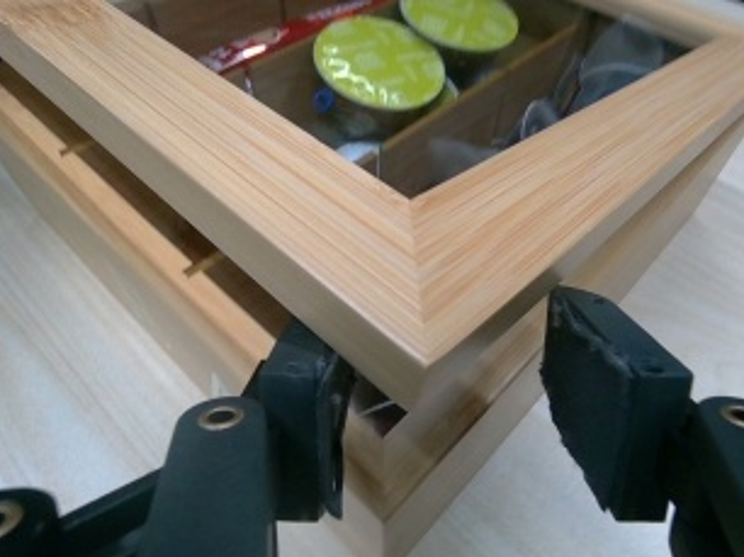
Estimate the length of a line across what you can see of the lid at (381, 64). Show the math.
True size ≈ 5.2 cm
Endpoints: (318, 43), (442, 84)
Size in pixels = √((442 - 318)² + (84 - 43)²) = 131 px
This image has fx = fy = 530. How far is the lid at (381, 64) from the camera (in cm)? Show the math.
Depth = focal length · true size / size in pixels = 530 · 5.2 / 131 = 21.0 cm
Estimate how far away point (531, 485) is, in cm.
18.1
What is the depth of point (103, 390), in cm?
19.7
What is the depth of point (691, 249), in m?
0.252
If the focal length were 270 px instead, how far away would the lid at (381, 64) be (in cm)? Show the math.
Depth = focal length · true size / size in pixels = 270 · 5.2 / 131 = 10.7 cm
